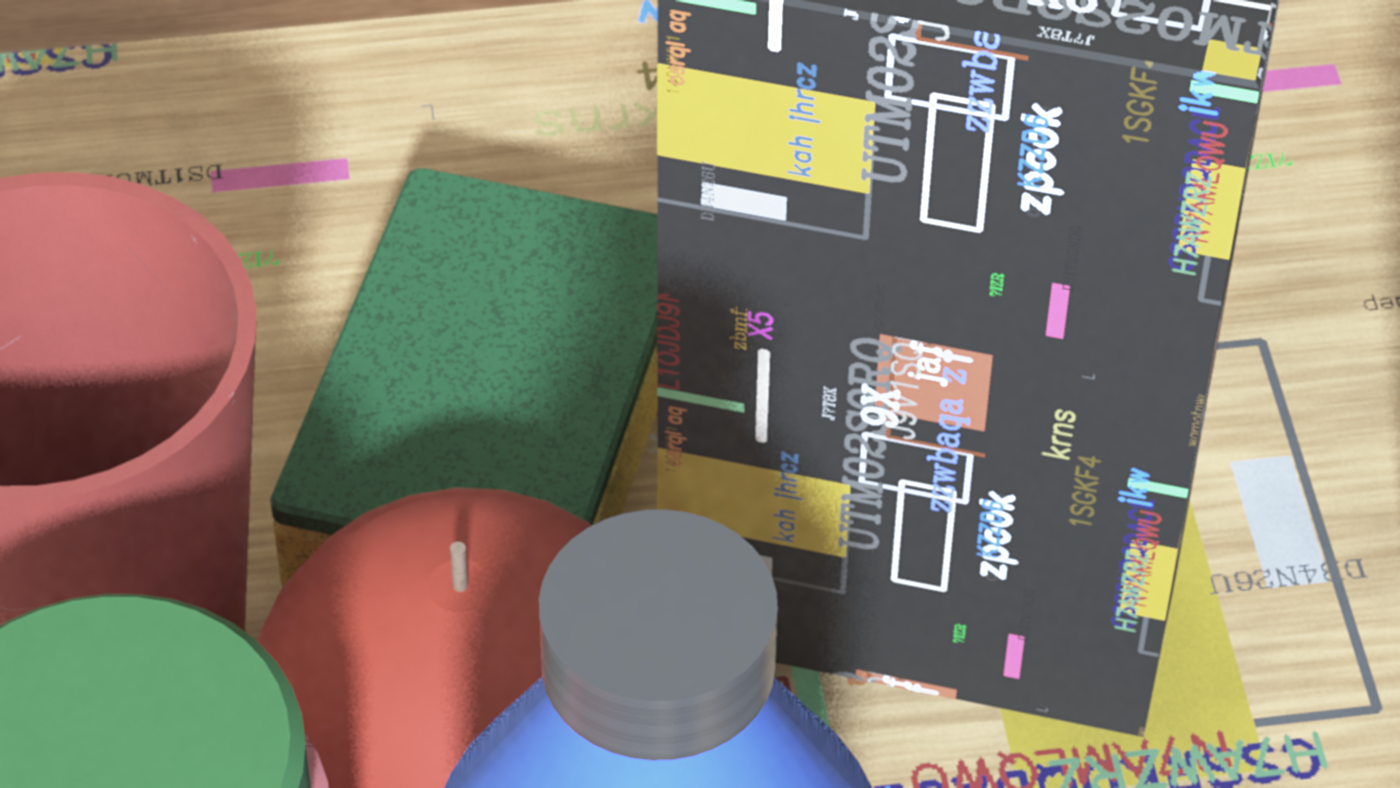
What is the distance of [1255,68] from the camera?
0.546 metres

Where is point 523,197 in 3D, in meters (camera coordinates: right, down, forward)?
(-0.035, -0.039, 0.722)

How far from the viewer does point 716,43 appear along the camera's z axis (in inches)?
22.22

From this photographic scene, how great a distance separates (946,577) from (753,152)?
4.17 inches

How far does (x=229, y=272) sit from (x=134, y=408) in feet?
0.188

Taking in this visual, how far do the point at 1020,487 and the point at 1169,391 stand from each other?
39 millimetres

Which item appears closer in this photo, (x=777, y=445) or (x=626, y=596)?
(x=626, y=596)

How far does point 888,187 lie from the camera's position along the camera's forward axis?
22.81 inches

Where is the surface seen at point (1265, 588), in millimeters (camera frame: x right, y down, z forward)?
(107, 37, 697)

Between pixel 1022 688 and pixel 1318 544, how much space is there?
72 mm

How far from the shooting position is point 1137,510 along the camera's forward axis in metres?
0.625

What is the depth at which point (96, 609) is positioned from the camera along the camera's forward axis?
53.4 cm

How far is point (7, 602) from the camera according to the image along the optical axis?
0.607 metres

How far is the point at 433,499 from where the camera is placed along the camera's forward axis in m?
0.627

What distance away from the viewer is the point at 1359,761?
26.44 inches

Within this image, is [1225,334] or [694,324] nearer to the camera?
[694,324]

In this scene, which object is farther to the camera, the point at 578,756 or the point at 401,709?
the point at 401,709
